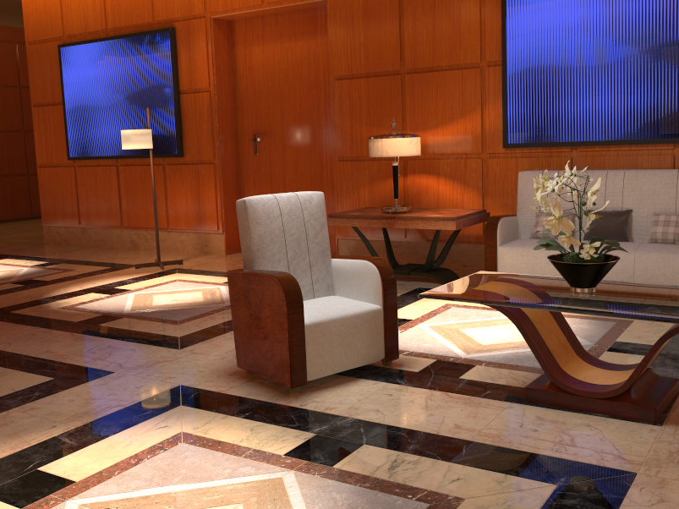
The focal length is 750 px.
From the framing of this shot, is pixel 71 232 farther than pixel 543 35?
Yes

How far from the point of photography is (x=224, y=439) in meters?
3.23

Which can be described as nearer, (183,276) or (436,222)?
(436,222)

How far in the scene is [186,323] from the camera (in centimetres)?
536

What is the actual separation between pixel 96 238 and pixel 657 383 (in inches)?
308

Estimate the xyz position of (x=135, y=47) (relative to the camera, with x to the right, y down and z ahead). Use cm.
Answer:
(-238, -242, 874)

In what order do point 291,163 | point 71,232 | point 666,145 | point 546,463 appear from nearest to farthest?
point 546,463 → point 666,145 → point 291,163 → point 71,232

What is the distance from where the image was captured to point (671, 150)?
19.2 feet

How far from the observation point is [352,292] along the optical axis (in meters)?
4.23

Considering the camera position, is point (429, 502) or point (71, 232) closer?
point (429, 502)

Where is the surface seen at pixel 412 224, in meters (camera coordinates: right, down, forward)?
(0.60, -0.25, 6.19)

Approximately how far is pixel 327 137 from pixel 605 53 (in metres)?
3.07

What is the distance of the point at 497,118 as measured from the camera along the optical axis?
6.56 m

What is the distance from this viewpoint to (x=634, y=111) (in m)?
5.90

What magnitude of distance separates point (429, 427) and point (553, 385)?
648mm

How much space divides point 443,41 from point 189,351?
377cm

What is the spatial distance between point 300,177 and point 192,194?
1.34 metres

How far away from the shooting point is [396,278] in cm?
674

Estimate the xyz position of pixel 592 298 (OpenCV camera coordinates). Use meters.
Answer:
(1.15, 0.20, 3.40)

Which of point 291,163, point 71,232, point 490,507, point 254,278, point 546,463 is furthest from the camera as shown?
point 71,232

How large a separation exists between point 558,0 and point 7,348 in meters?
4.92

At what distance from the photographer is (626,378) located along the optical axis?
11.2ft

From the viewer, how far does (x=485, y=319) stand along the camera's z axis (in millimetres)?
5126
